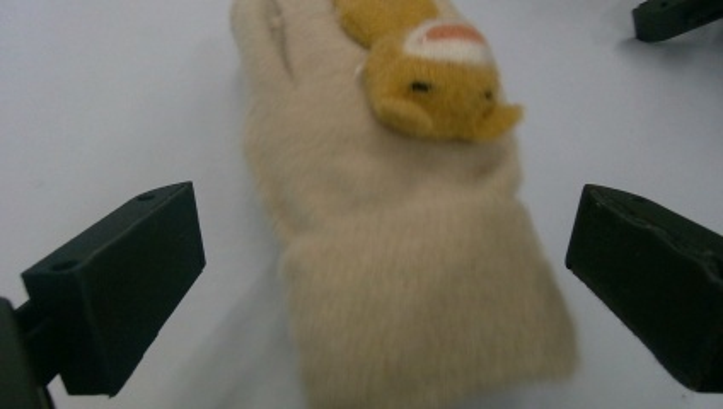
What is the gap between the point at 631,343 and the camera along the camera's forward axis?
135 mm

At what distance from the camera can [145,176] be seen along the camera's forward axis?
0.480 feet

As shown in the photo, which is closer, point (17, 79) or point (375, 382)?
point (375, 382)

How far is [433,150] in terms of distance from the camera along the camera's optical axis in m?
0.11

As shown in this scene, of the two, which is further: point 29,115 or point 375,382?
point 29,115

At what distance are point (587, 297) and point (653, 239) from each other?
91 millimetres

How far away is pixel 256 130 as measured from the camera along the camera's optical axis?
0.12m

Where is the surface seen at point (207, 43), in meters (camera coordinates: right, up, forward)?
(-0.073, 0.076, 0.174)

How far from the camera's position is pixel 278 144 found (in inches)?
4.40

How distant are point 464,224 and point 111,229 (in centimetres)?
8.2

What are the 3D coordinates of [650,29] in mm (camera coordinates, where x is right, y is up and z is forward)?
(142, 86, 180)

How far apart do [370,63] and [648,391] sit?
146 millimetres

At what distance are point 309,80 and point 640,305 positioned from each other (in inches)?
4.09

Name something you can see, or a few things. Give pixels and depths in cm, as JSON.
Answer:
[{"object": "cream glove", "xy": [401, 256], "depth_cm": 9.9}]

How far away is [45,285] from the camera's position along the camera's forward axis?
0.171 ft

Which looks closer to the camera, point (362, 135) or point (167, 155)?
point (362, 135)

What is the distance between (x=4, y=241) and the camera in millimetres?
133

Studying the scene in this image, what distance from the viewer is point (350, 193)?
105 millimetres
